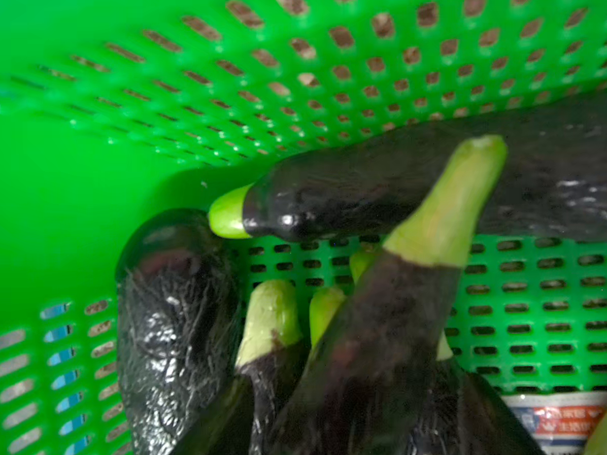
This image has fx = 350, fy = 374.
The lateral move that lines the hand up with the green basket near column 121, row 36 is 1.4 inches to the left.
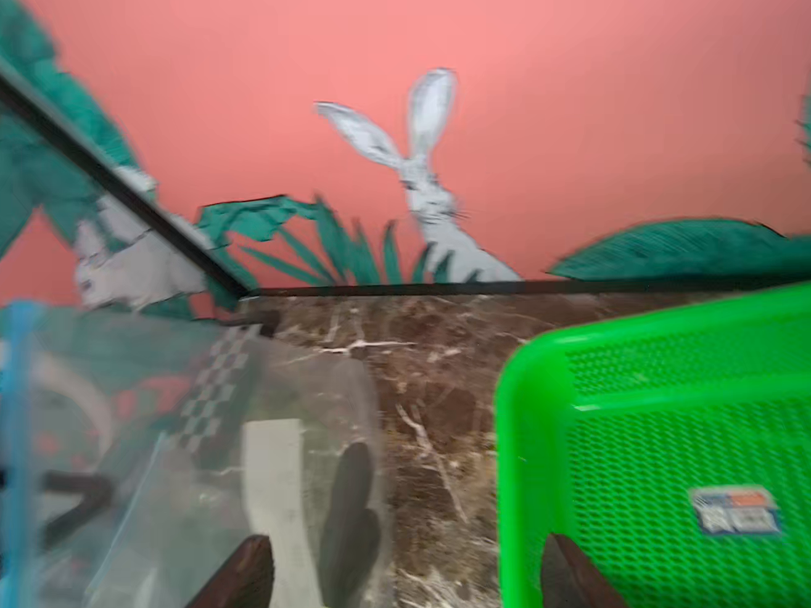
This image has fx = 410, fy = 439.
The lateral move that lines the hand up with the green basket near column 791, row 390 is 13.2 inches to the right.
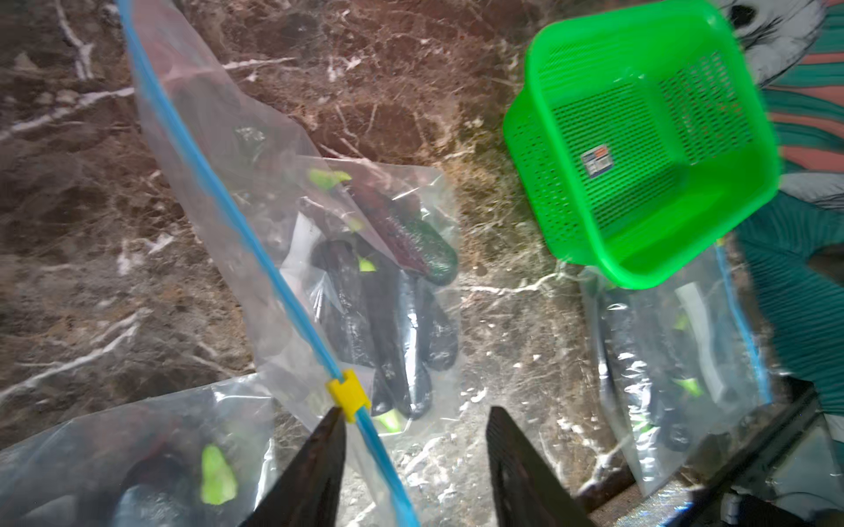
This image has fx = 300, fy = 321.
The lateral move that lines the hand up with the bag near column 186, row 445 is 7.2 inches to the left.
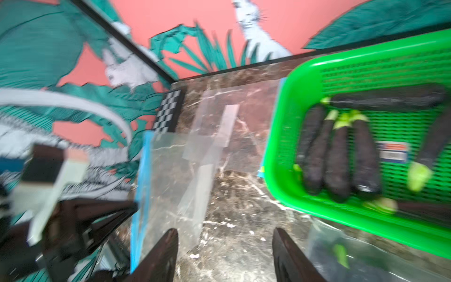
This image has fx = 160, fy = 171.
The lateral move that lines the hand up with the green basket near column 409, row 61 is 11.1 inches to the right.
